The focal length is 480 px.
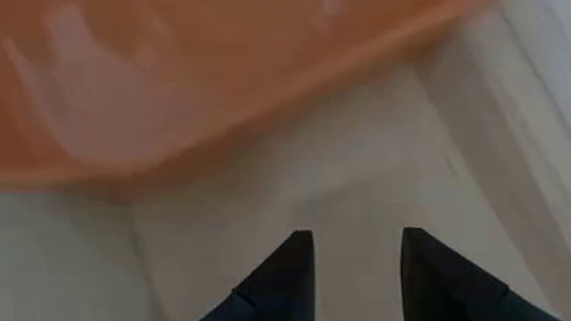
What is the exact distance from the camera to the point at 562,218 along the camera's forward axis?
17.1 cm

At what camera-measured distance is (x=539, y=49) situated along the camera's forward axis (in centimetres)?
19.1

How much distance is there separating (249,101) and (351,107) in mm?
37

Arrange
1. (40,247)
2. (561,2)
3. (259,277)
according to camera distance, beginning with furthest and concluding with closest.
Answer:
(561,2), (40,247), (259,277)

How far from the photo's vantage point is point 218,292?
149 millimetres

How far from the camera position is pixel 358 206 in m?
0.16

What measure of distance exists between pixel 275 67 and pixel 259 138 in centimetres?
2.6

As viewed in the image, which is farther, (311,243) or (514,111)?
(514,111)

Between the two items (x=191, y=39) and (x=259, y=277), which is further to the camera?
(x=191, y=39)

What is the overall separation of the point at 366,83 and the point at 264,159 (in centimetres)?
4.8

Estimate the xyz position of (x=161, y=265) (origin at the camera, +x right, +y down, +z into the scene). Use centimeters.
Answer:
(-3.8, 3.3, 15.0)

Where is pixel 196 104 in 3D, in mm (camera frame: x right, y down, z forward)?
(-30, -19, 163)

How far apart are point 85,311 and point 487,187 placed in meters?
0.14

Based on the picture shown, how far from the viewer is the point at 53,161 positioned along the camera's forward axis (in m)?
0.15

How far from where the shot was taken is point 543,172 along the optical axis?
17.5cm

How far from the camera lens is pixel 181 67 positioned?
0.546ft

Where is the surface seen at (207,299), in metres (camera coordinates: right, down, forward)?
(-0.024, 0.043, 0.148)

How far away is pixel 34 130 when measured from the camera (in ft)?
0.50

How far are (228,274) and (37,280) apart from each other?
0.185 ft

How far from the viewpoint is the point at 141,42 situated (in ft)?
0.55

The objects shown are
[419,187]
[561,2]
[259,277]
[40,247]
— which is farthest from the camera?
[561,2]

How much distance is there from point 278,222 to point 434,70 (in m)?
0.08

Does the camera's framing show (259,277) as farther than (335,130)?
No
